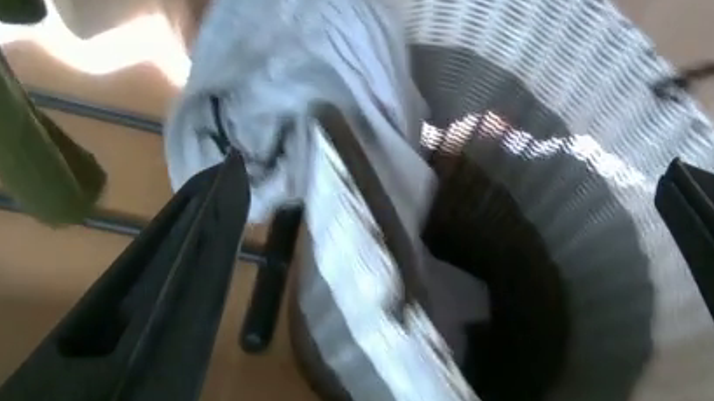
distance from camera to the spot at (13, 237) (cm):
70.3
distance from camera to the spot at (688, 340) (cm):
45.2
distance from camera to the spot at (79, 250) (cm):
71.2
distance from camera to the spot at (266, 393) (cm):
67.9
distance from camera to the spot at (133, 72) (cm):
80.8
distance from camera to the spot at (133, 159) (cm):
76.1
